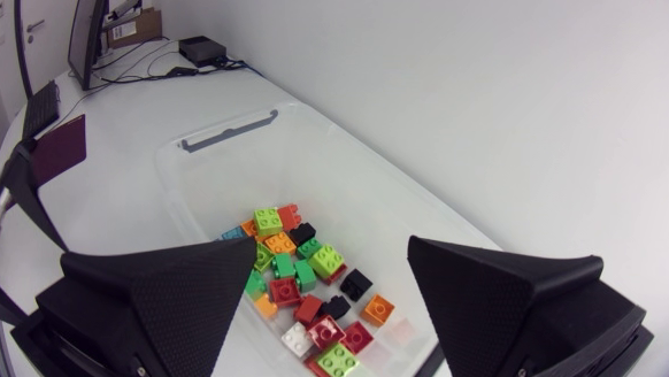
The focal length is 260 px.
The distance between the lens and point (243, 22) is 71.8 centimetres.
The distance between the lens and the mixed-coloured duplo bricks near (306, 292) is 31.4 centimetres.
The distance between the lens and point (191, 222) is 16.2 centimetres.
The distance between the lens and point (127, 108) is 51.6 centimetres.
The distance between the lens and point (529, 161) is 35.3 centimetres.
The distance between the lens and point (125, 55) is 77.8 centimetres.
